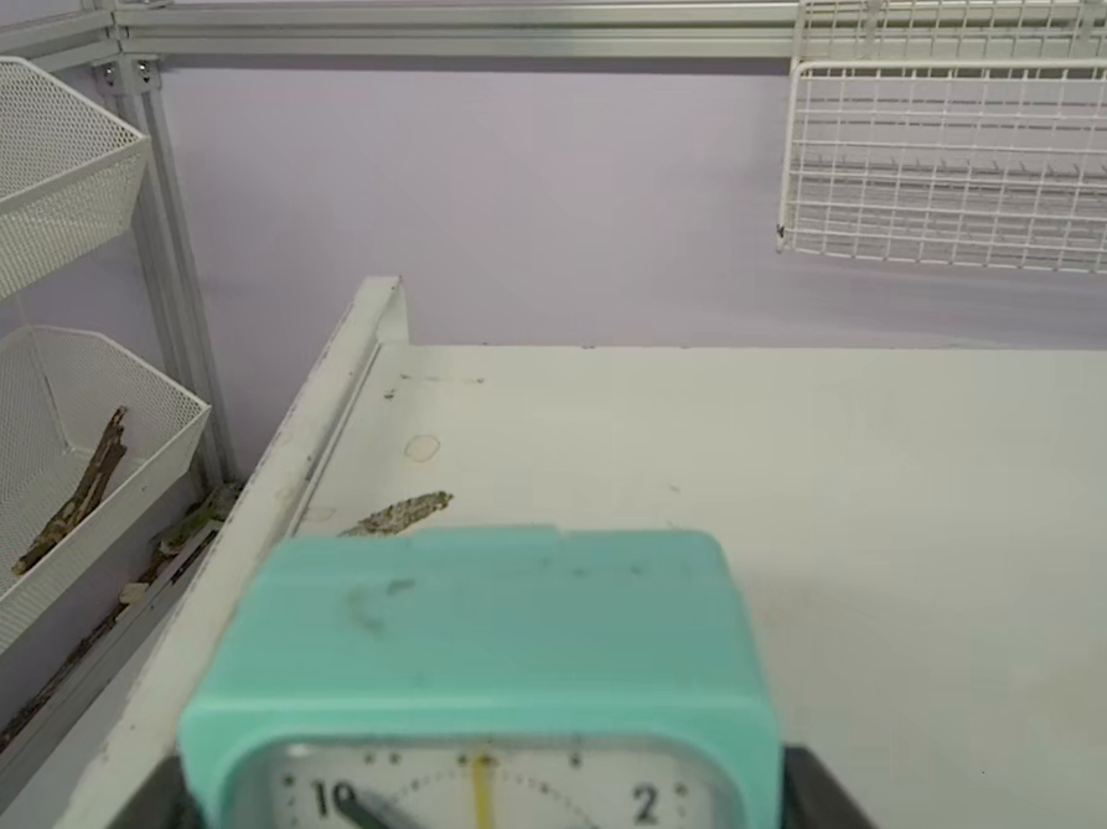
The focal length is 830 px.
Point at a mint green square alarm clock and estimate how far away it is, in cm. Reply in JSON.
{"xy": [481, 739], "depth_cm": 7.7}
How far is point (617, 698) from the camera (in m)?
0.076
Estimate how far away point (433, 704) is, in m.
0.077
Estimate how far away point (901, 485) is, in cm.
20.5
